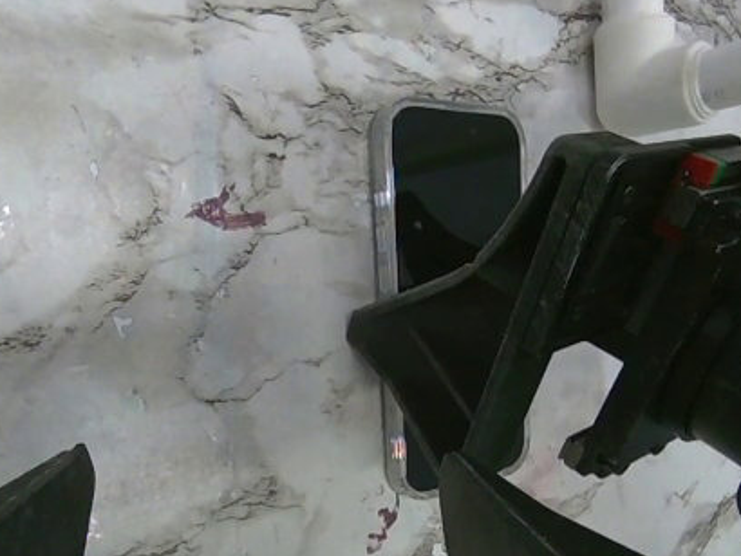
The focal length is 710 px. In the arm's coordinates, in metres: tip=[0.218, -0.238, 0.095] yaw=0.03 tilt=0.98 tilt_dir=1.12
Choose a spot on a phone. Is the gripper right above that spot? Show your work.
Phone: pixel (445, 157)
Spot straight below the gripper: (124, 430)
Offset right in the image: about 0.123 m
Offset up in the image: about 0.097 m
Image right, in the arm's axes = (cos(yaw), sin(yaw)) = (cos(0.03), sin(0.03)) = (1.000, 0.030)
Image up, in the arm's axes = (-sin(yaw), cos(yaw)) = (-0.030, 1.000)
Move = offset right * image right + offset up * image up = 0.123 * (1.000, 0.030) + 0.097 * (-0.030, 1.000) = (0.120, 0.101) m
New position = tip + move = (0.218, -0.238) + (0.120, 0.101) = (0.338, -0.137) m
Length of the move = sqrt(0.120^2 + 0.101^2) = 0.157 m
Lined up (within 0.02 m)? 0.157 >= 0.02, so no
